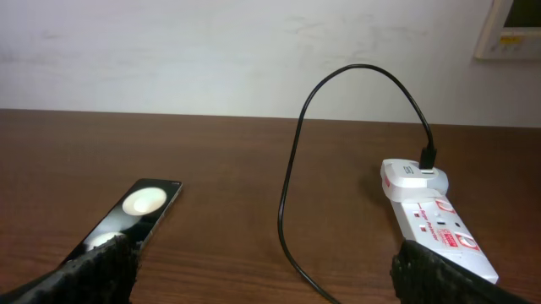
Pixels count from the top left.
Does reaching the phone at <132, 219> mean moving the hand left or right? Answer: The answer is left.
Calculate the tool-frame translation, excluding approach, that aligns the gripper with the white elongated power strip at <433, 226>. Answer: The sideways and vertical offset from the gripper's axis to the white elongated power strip at <433, 226> is 18.3 cm to the right and 13.1 cm down.
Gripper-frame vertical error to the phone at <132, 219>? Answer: The gripper's vertical error to the phone at <132, 219>, expressed in its own frame, is 14.7 cm down.
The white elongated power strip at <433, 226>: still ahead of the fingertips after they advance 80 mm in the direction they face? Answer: yes
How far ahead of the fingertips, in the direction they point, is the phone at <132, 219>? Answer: Estimated 20.1 cm.
